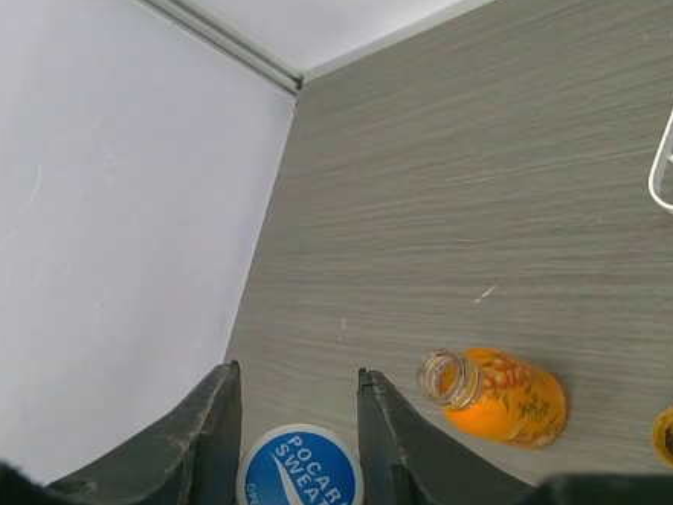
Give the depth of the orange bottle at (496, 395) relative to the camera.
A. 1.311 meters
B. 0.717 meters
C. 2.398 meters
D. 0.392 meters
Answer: D. 0.392 meters
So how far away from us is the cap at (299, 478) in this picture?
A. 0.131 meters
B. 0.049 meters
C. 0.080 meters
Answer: A. 0.131 meters
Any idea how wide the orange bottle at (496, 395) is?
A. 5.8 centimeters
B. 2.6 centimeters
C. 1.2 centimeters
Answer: A. 5.8 centimeters
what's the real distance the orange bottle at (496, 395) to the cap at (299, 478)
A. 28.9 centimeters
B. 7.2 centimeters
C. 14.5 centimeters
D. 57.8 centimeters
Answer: A. 28.9 centimeters
